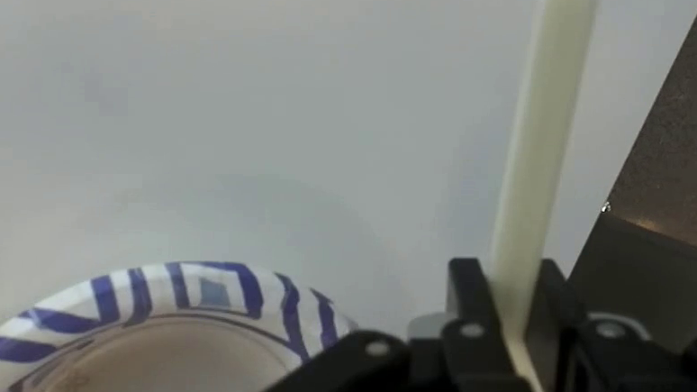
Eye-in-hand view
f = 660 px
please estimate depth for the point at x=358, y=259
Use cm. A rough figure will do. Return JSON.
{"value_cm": 25}
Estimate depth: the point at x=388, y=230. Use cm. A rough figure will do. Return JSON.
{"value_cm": 26}
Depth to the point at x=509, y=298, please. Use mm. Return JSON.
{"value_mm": 157}
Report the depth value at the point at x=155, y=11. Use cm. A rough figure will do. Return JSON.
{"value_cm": 21}
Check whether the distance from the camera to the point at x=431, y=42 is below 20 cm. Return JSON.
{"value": false}
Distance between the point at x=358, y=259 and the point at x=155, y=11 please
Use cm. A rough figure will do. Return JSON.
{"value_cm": 11}
